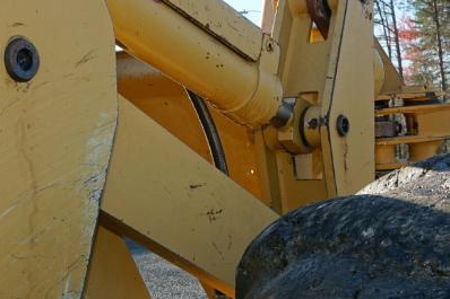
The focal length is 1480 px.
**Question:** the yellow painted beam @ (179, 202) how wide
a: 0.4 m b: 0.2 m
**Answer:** b: 0.2 m

